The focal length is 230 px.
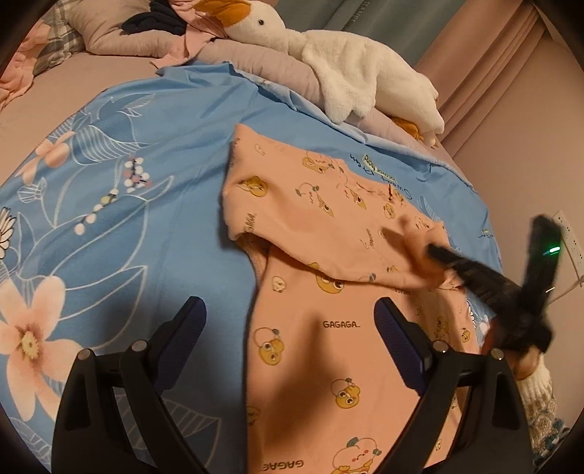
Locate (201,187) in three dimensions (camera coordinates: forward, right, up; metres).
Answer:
(0.175, -0.077, 0.044)

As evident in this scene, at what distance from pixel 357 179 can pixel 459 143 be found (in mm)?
1532

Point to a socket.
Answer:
[569,240]

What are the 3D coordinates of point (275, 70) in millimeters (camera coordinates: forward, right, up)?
(367, -36, 350)

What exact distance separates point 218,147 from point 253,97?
7.54 inches

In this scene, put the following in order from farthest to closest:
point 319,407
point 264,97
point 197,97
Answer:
point 264,97, point 197,97, point 319,407

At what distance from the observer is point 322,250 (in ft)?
0.588

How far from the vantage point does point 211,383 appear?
10.0 cm

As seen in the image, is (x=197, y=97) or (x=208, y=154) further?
(x=197, y=97)

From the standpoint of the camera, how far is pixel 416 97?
45.6 centimetres

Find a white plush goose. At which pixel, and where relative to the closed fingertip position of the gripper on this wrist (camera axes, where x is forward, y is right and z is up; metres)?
[347,61], offset (0.259, 0.127, 0.448)

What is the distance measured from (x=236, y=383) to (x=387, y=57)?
2.173ft

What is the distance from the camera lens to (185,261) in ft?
0.445

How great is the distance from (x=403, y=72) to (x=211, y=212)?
23.83 inches

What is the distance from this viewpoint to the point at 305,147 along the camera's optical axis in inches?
11.19

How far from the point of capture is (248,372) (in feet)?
0.361

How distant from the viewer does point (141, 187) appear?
146 mm

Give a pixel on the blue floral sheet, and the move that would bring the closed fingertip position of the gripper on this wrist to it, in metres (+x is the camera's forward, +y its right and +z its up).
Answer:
(127,182), offset (0.012, -0.135, 0.081)

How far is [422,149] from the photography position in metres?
0.487

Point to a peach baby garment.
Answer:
[328, 226]

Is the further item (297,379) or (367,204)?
(367,204)
